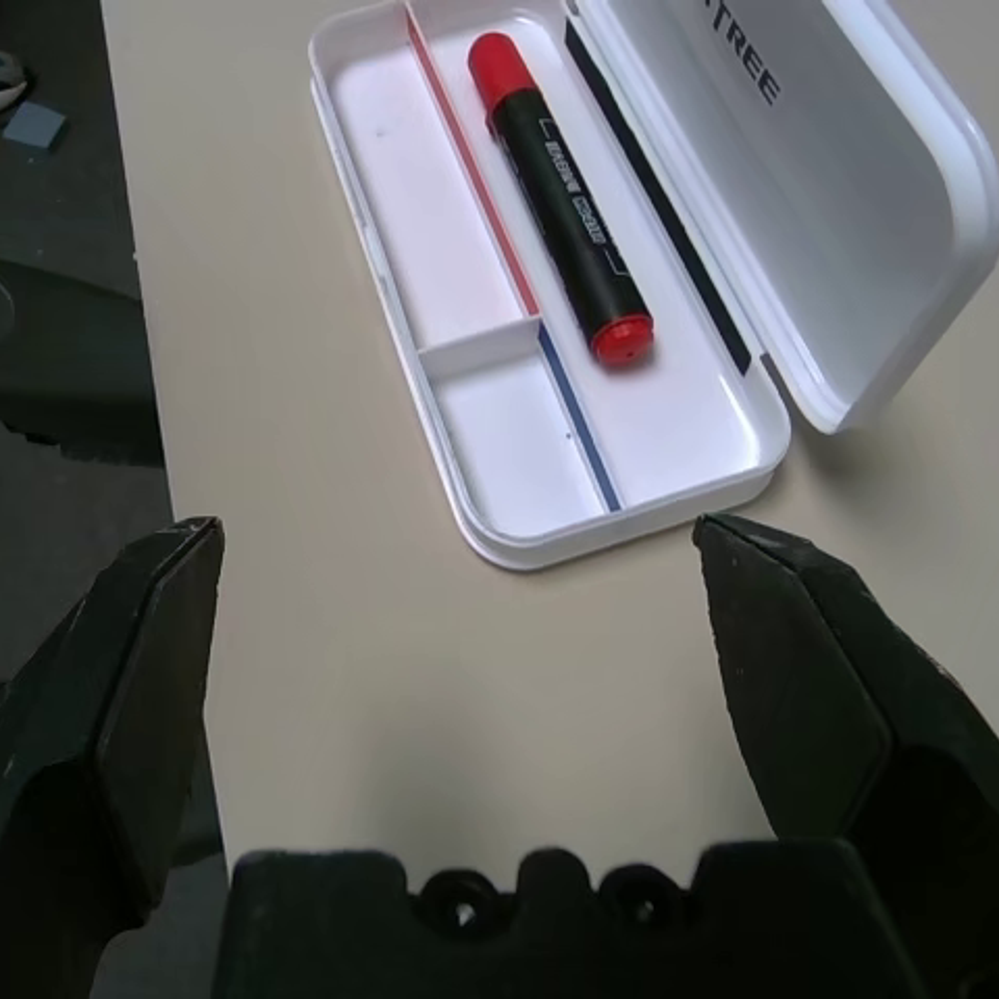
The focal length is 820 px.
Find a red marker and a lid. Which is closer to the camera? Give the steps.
Red marker: pixel (606, 300), depth ≈ 22.3 cm
Lid: pixel (833, 182), depth ≈ 16.0 cm
Depths: 16.0 < 22.3
Closer: lid
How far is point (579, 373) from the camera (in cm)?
23.0
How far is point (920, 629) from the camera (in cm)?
19.1
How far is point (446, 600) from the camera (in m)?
0.212
